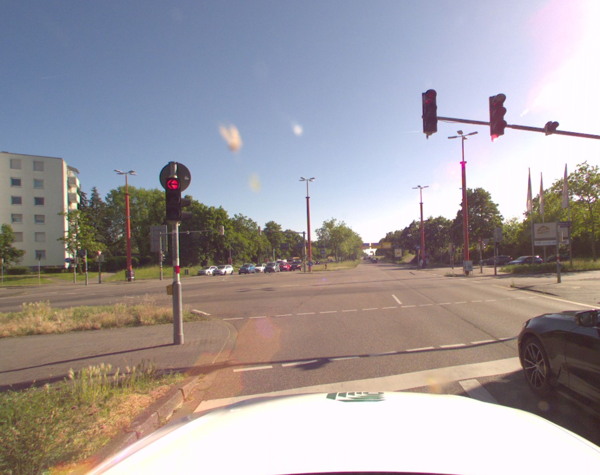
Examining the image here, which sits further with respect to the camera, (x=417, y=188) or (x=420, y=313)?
(x=417, y=188)

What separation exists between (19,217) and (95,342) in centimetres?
6634

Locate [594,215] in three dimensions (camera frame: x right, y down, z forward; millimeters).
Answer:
(29817, -2313, 31721)

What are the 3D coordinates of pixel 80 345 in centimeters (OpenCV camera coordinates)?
(-422, 213, 757)

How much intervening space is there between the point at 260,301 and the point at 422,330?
8.00m

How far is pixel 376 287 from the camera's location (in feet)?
61.4

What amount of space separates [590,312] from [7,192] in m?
75.0

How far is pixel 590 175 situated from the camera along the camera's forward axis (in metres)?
32.6

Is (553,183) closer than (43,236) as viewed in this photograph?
Yes

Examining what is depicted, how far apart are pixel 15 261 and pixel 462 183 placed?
65718 mm

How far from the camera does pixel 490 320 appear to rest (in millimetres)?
8087

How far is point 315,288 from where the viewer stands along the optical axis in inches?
746

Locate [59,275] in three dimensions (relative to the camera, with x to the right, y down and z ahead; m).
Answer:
(-32.79, 5.41, 54.60)

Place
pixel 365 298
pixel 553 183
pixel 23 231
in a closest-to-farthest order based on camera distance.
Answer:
pixel 365 298 < pixel 553 183 < pixel 23 231

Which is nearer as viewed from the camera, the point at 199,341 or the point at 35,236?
the point at 199,341

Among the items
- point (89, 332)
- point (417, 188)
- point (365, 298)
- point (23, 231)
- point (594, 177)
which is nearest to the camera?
point (89, 332)

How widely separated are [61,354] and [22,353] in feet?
3.01

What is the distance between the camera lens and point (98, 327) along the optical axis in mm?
9666

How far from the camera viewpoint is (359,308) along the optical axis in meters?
11.1

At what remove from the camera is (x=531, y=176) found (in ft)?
105

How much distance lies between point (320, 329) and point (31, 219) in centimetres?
6838

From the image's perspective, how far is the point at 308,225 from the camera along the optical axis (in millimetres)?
48713

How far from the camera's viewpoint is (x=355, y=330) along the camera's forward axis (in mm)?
7752
